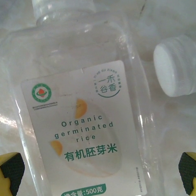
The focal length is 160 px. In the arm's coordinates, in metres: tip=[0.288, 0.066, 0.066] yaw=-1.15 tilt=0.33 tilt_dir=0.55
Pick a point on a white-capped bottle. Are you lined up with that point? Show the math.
White-capped bottle: pixel (182, 65)
Where the gripper would land: (104, 130)
Gap right in the picture: about 0.052 m
Gap up in the picture: about 0.056 m
Picture right, in the arm's axes = (cos(yaw), sin(yaw)) = (cos(-1.15), sin(-1.15)) = (0.408, -0.913)
Picture up, in the arm's axes = (-sin(yaw), cos(yaw)) = (0.913, 0.408)
Move = gap right * picture right + gap up * picture up = 0.052 * (0.408, -0.913) + 0.056 * (0.913, 0.408) = (0.072, -0.025) m
New position = tip + move = (0.288, 0.066) + (0.072, -0.025) = (0.360, 0.041) m
Distance to move = sqrt(0.072^2 + (-0.025)^2) = 0.076 m
Lined up (within 0.02 m)? 0.076 >= 0.02, so no
